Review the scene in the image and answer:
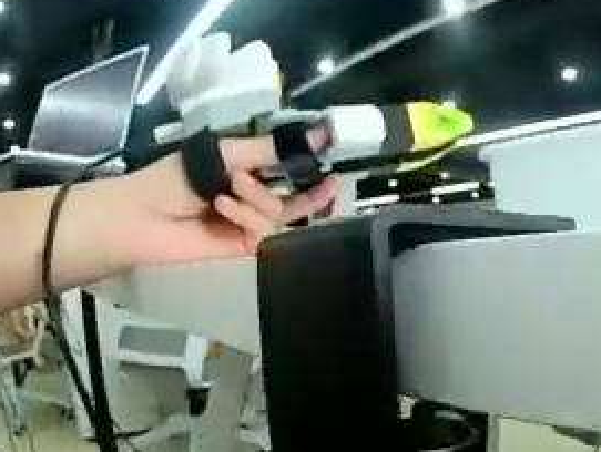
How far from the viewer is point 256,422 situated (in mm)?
1944

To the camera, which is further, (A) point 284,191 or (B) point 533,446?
(B) point 533,446

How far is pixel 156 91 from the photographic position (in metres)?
4.360

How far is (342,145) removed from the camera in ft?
0.876

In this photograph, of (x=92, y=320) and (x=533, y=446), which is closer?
(x=92, y=320)

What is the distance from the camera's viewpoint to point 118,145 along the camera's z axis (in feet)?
2.598

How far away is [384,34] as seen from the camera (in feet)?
13.130

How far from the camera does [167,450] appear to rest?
66.43 inches

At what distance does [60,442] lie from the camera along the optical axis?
175.4cm

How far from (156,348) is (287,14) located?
3.252 metres

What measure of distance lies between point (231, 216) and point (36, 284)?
120 mm

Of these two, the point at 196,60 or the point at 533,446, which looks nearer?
the point at 196,60

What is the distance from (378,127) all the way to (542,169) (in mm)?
784

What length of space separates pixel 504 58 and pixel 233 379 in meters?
4.425

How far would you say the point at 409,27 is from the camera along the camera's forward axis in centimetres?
379.5

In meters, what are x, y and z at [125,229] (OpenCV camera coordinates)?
(-0.099, 0.001, 0.250)

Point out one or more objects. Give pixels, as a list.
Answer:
- black C-shaped fixture [338,364]

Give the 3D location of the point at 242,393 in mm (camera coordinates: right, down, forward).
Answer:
(-99, 253, 692)
